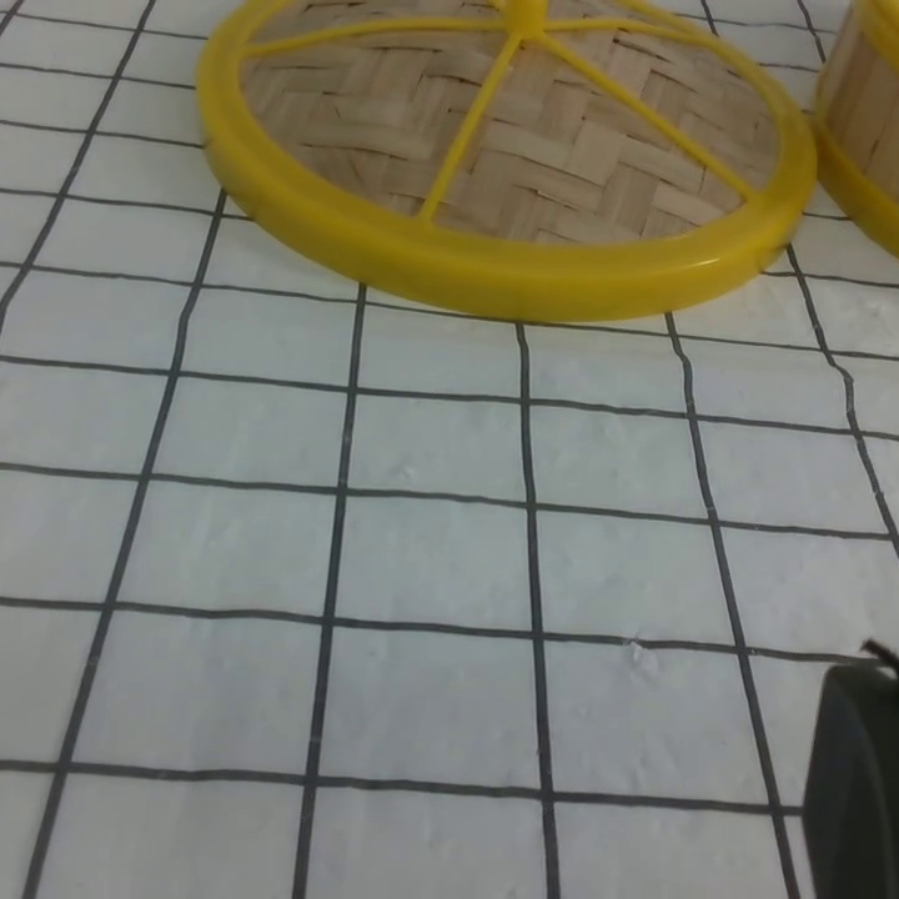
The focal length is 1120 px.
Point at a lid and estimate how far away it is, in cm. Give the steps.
Location: (533, 154)
Edge pixels: (211, 159), (813, 159)
Apparent size = 813 - 211 = 602 px
Physical size: about 20.8 cm
Distance = focal length * physical size / apparent size = 1120 * 20.8 / 602 = 38.7 cm
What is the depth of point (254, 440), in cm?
28.8
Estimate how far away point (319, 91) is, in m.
0.375
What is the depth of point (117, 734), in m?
0.225
